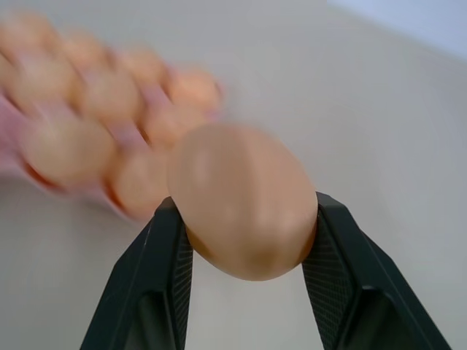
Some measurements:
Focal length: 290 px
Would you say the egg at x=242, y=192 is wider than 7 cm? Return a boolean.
False
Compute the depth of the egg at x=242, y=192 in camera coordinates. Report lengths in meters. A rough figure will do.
About 0.07 m.
